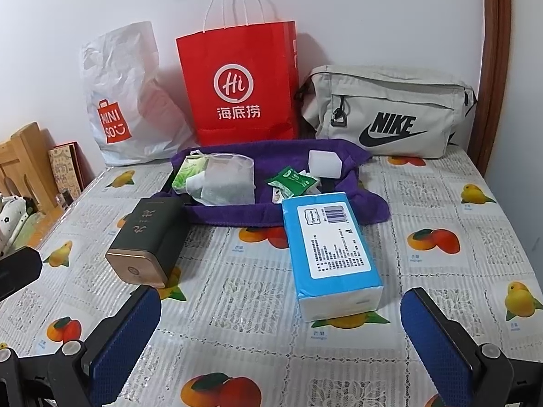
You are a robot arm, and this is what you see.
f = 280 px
Left/right direction to push the stiff red paper bag at (241, 73) to the crinkly white plastic bag at (136, 121): left.
For the crinkly white plastic bag at (136, 121) to get to the blue tissue pack at (338, 281), it must be dragged across the image to the right.
Relative to the blue tissue pack at (338, 281), the crinkly white plastic bag at (136, 121) in camera depth is farther.
the stiff red paper bag at (241, 73) is the destination; in depth from the camera, the blue tissue pack at (338, 281) goes farther
The vertical direction in the picture that takes the blue tissue pack at (338, 281) to the crinkly white plastic bag at (136, 121) is up.
Considering only the image's vertical axis, the way the blue tissue pack at (338, 281) lies from the stiff red paper bag at (241, 73) is down.
